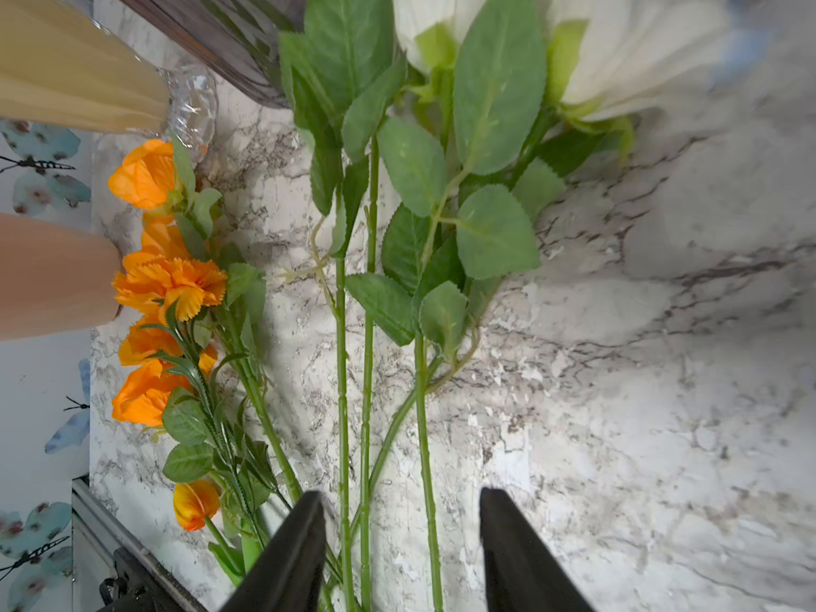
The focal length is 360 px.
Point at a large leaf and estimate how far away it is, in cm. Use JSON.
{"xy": [385, 302], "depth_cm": 18.8}
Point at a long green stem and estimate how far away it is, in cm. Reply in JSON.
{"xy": [339, 262], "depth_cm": 20.1}
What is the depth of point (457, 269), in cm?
16.4
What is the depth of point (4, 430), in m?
0.522
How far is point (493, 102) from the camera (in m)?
0.125
